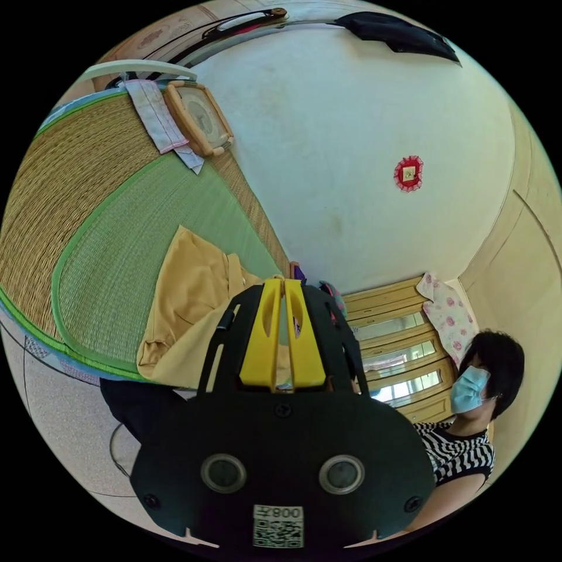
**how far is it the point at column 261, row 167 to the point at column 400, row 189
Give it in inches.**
45.5 inches

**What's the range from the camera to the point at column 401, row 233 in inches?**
58.0 inches

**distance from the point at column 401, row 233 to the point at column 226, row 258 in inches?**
70.4 inches

